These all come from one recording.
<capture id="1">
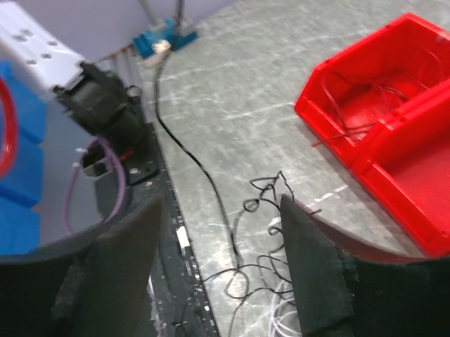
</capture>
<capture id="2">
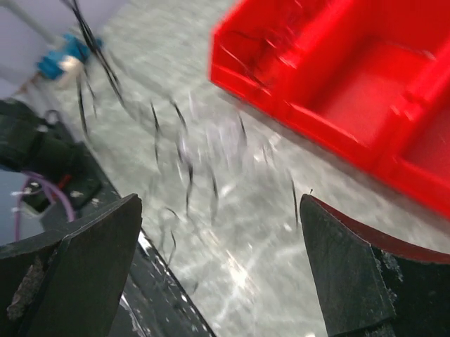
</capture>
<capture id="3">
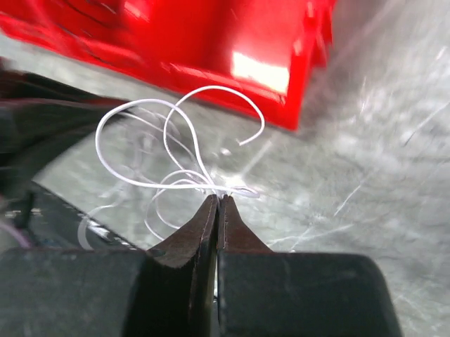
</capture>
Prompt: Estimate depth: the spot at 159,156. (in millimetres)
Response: Around 280 millimetres.

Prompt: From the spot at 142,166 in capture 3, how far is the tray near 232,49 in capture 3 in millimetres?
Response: Around 147 millimetres.

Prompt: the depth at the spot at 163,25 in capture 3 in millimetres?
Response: Around 195 millimetres.

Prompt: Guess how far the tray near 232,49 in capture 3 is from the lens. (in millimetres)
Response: Around 240 millimetres.

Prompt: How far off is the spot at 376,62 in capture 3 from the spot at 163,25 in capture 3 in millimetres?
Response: Around 155 millimetres.

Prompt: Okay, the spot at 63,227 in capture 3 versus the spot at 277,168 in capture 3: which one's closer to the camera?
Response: The spot at 277,168 in capture 3.

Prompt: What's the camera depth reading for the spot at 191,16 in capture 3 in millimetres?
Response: Around 218 millimetres.

